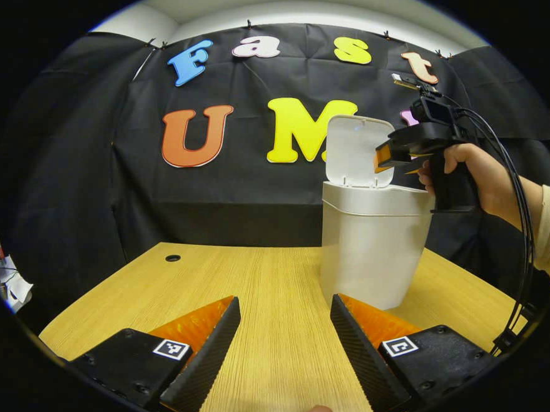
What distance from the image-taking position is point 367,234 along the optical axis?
27.2 centimetres

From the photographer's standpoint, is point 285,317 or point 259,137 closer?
point 285,317

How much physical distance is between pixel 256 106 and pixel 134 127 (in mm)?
513

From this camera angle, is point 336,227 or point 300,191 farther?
point 300,191

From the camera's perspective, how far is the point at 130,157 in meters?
0.629

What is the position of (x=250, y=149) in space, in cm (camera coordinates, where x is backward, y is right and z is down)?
(-66.1, -8.5, -22.3)

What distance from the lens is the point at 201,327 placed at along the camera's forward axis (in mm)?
93

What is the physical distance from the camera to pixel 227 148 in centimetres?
65.8

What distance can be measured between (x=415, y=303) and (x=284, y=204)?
51.2cm

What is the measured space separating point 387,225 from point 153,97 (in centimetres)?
94.5

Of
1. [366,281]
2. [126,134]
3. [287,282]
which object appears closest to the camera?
[366,281]

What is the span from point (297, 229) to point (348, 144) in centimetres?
38.0

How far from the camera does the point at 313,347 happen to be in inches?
9.22

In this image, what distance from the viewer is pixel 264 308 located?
0.346 metres

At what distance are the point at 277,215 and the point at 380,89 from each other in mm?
743

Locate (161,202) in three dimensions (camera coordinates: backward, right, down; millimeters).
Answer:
(-665, -426, -21)

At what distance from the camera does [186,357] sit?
5.8 centimetres

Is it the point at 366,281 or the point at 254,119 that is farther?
the point at 254,119

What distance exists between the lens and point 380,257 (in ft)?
0.915

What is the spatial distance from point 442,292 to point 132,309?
715 millimetres

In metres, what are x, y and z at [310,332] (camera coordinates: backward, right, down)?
(-0.273, 0.058, 0.243)

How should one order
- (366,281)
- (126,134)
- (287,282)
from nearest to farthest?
(366,281) < (287,282) < (126,134)

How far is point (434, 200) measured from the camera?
0.818 feet
